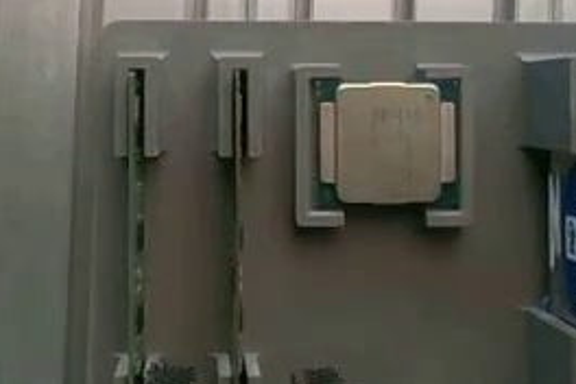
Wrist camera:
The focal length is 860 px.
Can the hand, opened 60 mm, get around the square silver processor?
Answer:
Yes
